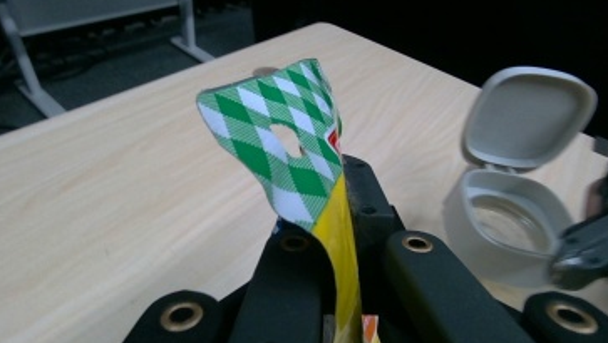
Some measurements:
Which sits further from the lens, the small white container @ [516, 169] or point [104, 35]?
point [104, 35]
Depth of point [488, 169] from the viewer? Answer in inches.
10.8 in
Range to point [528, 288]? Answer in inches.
9.8 in
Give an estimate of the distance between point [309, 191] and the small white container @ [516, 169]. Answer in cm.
27.2 cm
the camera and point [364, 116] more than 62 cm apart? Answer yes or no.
no
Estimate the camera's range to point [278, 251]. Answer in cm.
7.3 cm
